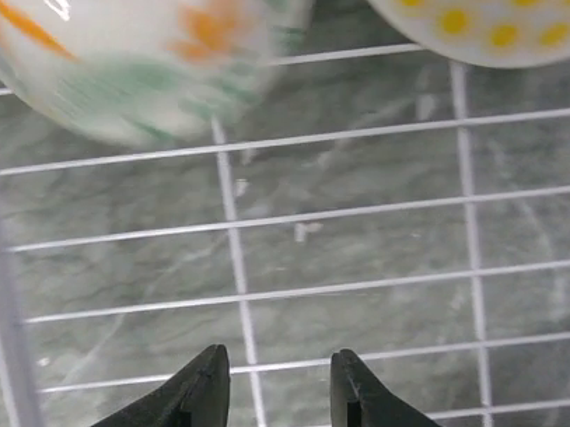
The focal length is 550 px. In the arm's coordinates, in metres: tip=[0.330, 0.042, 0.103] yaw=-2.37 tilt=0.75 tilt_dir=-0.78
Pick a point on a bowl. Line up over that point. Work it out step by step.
Bowl: at (80, 20)
Spot straight below the gripper: (297, 301)
Gap right in the picture ≈ -0.060 m
Gap up in the picture ≈ 0.092 m
Picture right, in the arm's axes = (cos(yaw), sin(yaw)) = (cos(-2.37), sin(-2.37)) = (-0.717, -0.697)
Picture up, in the arm's axes = (-sin(yaw), cos(yaw)) = (0.697, -0.717)
Move = gap right × picture right + gap up × picture up = -0.060 × (-0.717, -0.697) + 0.092 × (0.697, -0.717) = (0.107, -0.024) m
Goal = tip + move = (0.330, 0.042) + (0.107, -0.024) = (0.437, 0.018) m
Length of the move = √(0.107² + (-0.024)²) = 0.110 m
Lined up already (within 0.02 m)? 0.110 ≥ 0.02, so no
